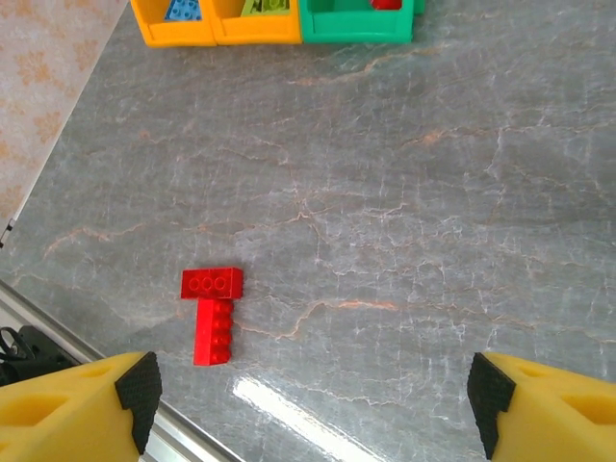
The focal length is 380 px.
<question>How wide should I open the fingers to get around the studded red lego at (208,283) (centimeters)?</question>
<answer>3.1cm</answer>
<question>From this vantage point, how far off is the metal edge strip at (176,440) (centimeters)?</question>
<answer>38.8cm</answer>
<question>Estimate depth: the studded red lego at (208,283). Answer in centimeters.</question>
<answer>39.5cm</answer>
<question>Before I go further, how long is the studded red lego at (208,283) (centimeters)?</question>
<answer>6.8cm</answer>
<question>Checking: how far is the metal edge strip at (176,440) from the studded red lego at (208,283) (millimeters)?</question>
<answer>166mm</answer>
